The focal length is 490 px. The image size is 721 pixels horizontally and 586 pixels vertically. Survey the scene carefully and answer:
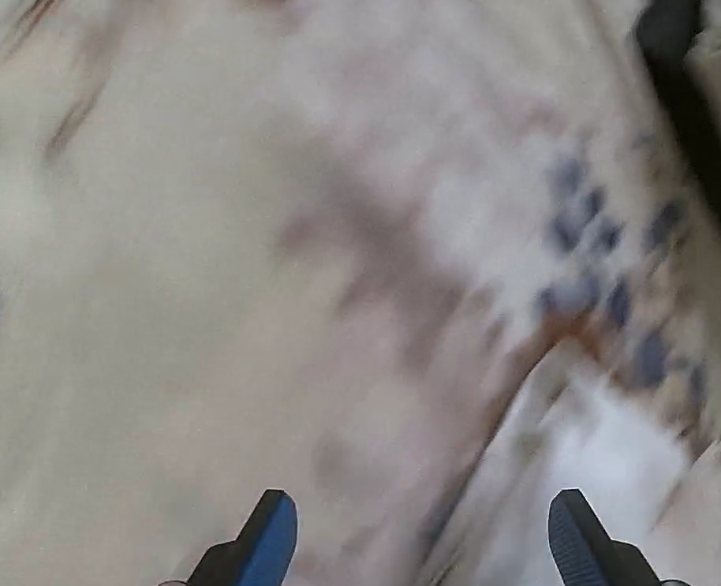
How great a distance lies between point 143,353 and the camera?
4.85 inches

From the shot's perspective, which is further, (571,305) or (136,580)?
(571,305)

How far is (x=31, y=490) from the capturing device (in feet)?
0.340

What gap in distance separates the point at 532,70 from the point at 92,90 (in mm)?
200

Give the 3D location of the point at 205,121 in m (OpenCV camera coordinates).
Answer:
(-0.047, -0.052, 0.134)

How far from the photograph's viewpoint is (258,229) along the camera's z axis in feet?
0.467

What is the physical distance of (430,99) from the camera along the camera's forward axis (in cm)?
18.1

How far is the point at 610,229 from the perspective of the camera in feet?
0.807

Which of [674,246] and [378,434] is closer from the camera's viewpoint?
[378,434]

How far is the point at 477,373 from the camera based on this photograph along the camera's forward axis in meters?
0.183

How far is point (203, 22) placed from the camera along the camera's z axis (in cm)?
13.2

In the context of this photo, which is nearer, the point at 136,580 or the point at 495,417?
the point at 136,580

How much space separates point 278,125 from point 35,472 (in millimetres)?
124

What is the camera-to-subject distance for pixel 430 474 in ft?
0.553

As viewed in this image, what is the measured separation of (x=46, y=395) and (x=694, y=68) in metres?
0.422

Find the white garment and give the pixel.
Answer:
(603, 446)

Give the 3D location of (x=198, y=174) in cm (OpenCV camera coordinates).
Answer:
(-4.7, -3.5, 13.3)

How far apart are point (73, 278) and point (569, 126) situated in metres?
0.236
